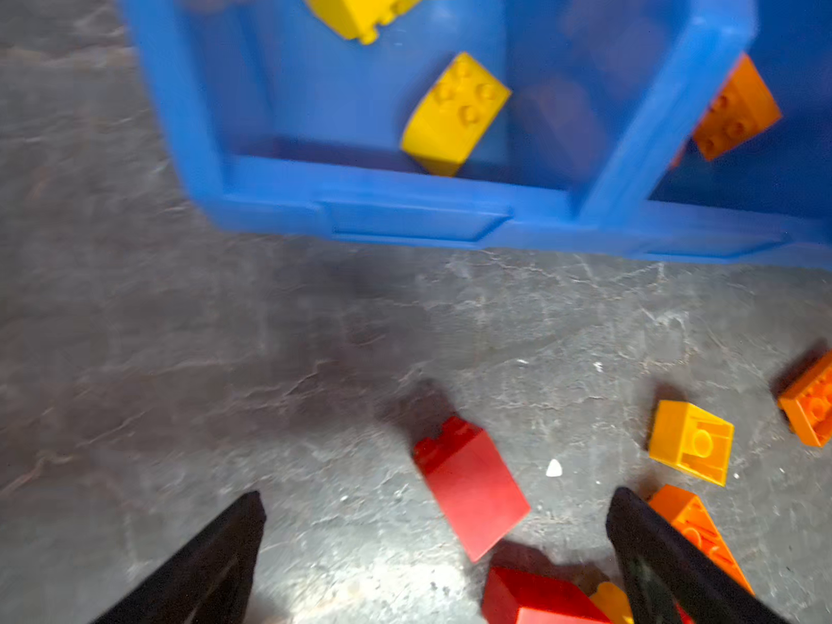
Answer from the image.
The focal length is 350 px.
[request] How far to the side of the end effector does the orange brick at 822,399 lie? In m, please.
[reply] right: 0.251
[request] In the camera's picture, would you move the gripper up or down to point at the yellow lego at 455,113?
[reply] up
[request] alignment move for the blue container at 285,105? In m, please.
[reply] left: 0.072 and up: 0.094
[request] left or right for the yellow lego at 455,113
[reply] right
[request] Along the approach axis only, how far from the fingertips to the yellow lego at 455,113? In m, please. Digits only.
[reply] 0.136
